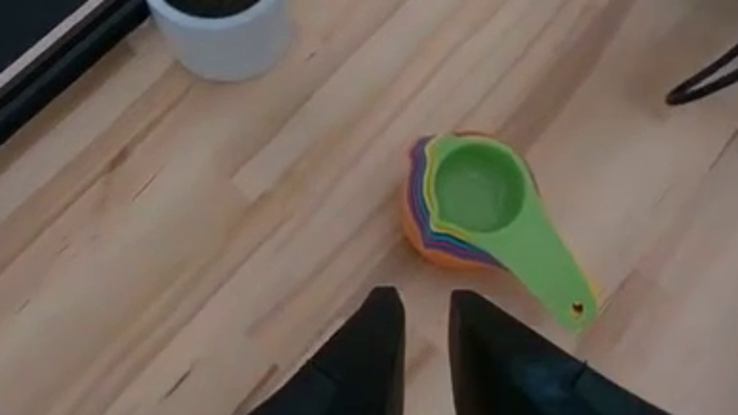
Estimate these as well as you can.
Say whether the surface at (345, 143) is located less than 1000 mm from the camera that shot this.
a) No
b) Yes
b
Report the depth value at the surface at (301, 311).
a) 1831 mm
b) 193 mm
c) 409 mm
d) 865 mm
c
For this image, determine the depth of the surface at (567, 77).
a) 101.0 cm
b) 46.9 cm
b
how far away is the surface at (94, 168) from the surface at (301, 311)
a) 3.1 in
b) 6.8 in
b
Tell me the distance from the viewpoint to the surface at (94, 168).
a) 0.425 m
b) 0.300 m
a
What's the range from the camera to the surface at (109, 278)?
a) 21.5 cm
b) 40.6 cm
b
